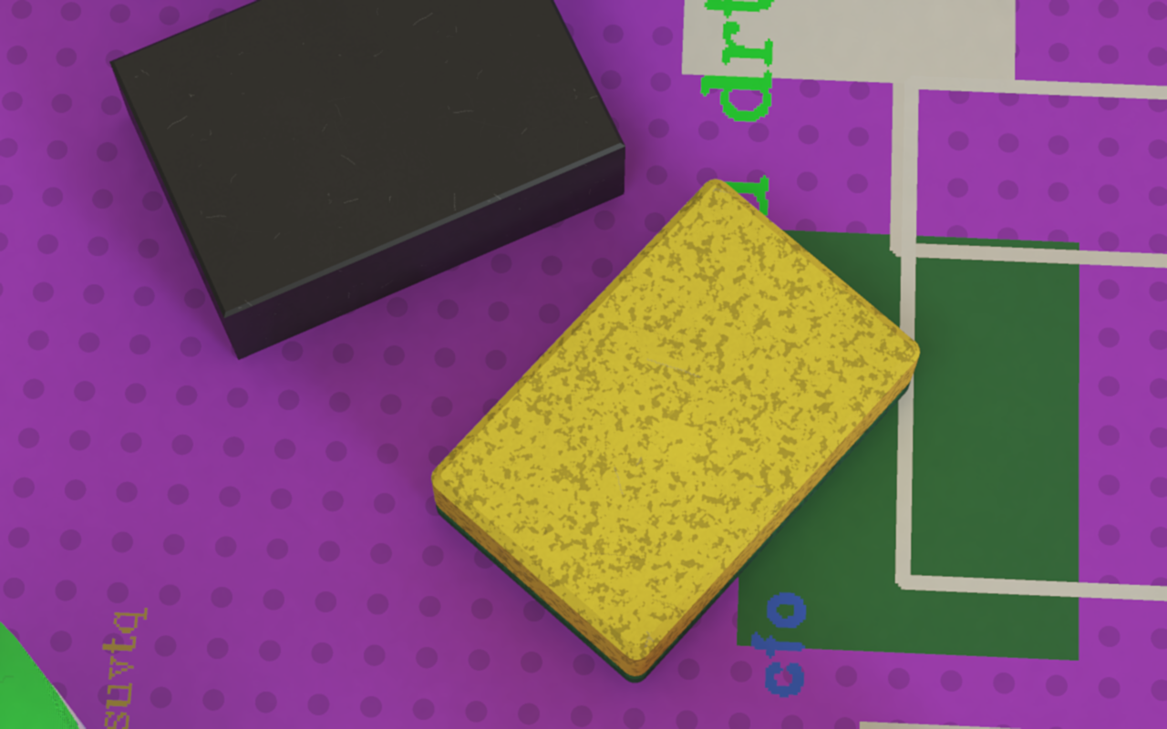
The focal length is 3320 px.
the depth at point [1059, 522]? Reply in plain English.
Somewhere near 68.0 cm.
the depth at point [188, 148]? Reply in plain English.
Somewhere near 67.3 cm.
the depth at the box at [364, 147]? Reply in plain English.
Somewhere near 67.3 cm.
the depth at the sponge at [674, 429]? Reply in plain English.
Somewhere near 66.0 cm.
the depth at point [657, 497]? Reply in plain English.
Somewhere near 65.6 cm.
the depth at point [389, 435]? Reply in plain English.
Somewhere near 68.6 cm.
